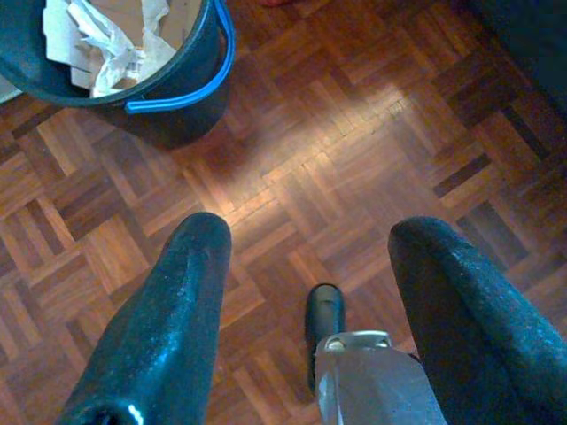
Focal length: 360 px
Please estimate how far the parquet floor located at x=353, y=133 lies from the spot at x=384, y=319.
Estimated: 35 cm.

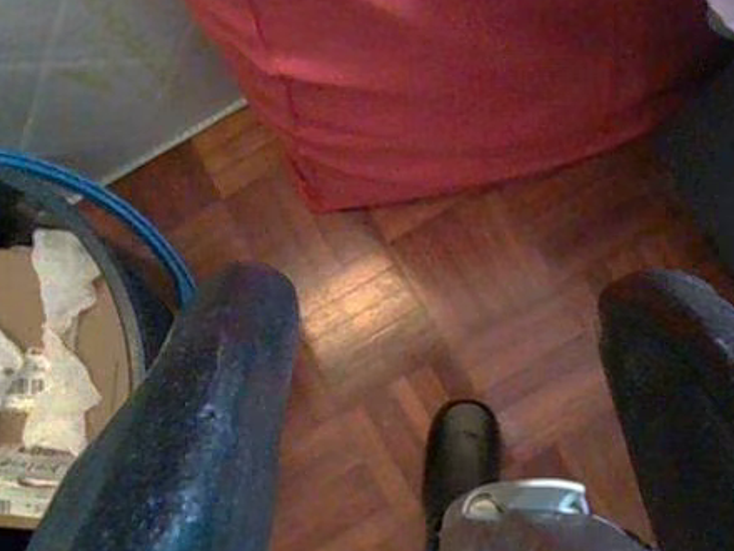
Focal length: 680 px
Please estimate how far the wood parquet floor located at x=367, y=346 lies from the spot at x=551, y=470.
Estimated: 21 cm.

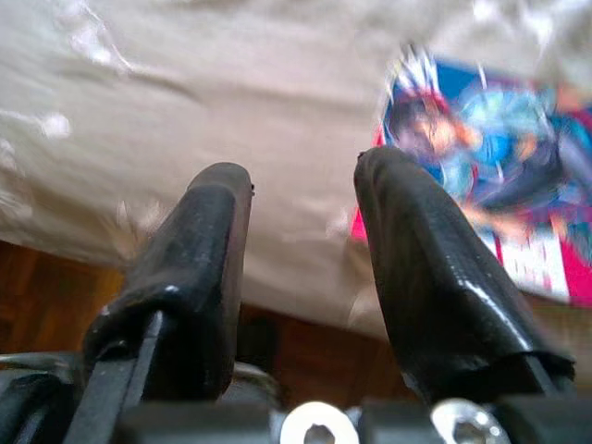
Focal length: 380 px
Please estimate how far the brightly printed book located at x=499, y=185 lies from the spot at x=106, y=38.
Estimated: 32 cm.

